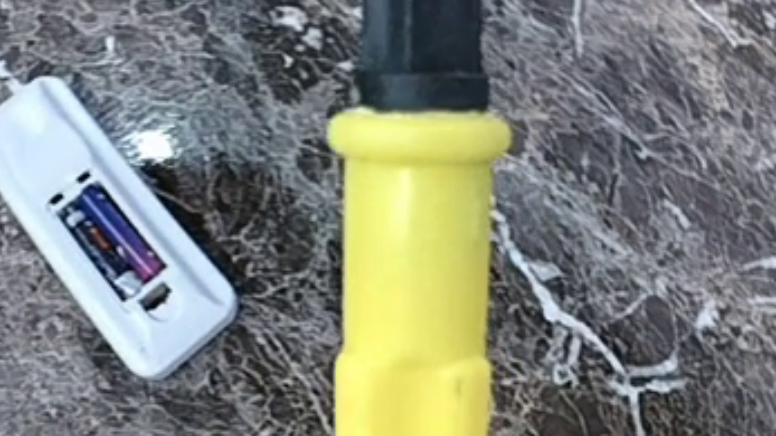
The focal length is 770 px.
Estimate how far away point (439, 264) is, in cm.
7.7
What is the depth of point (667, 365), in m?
0.295
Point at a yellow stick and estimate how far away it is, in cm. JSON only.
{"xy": [412, 367], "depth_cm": 7.7}
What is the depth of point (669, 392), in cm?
29.1
